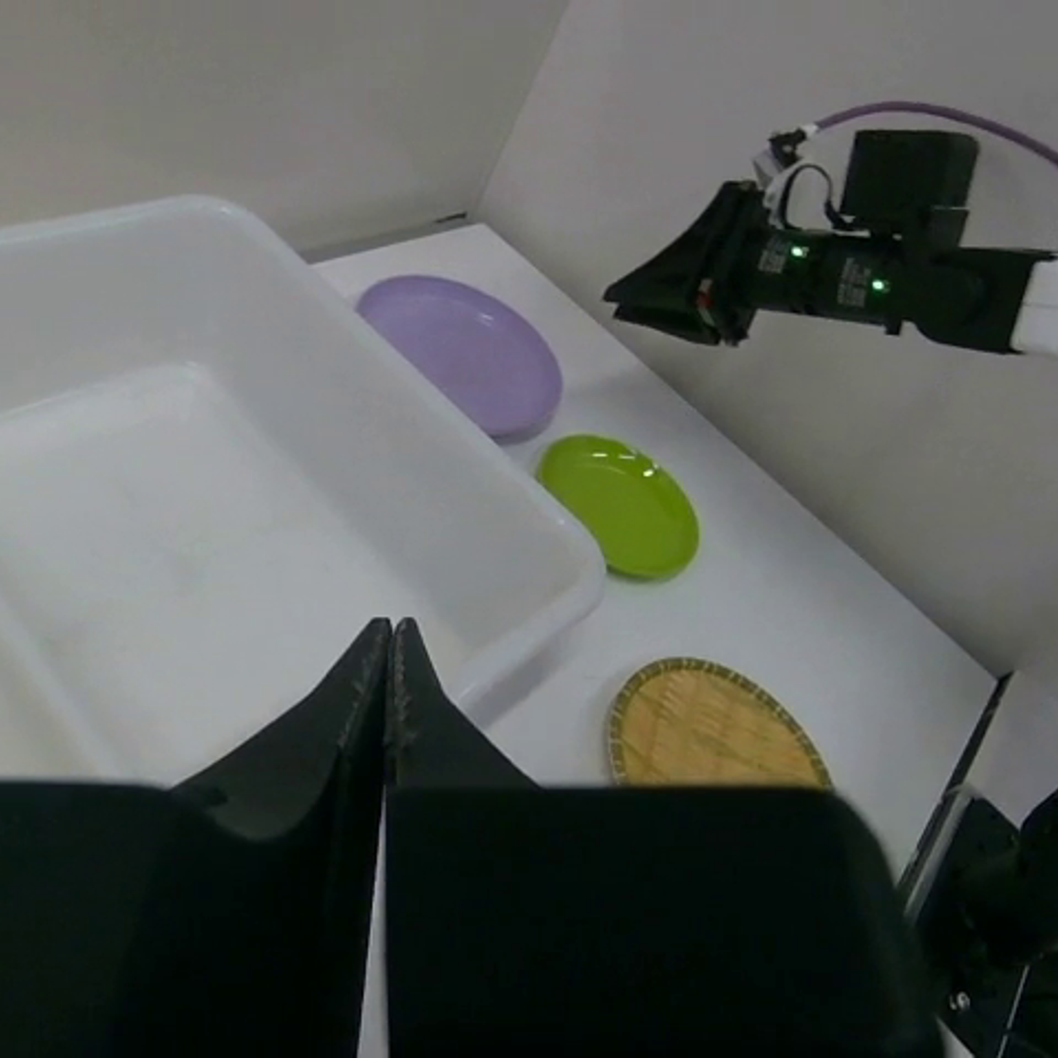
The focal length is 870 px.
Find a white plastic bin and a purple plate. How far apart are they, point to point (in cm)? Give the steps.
White plastic bin: at (150, 450), depth ≈ 60.3 cm
Purple plate: at (470, 342), depth ≈ 82.0 cm
Gap across the image ≈ 26.5 cm
Depth gap = 82.0 - 60.3 = 21.7 cm
Total distance = √(gap across the image² + depth gap²) = √(26.5² + 21.7²) = 34.3 cm
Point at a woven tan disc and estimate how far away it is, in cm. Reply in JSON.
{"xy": [691, 721], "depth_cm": 61.3}
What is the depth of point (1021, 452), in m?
0.73
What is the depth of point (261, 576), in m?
0.57
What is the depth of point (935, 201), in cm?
51.4
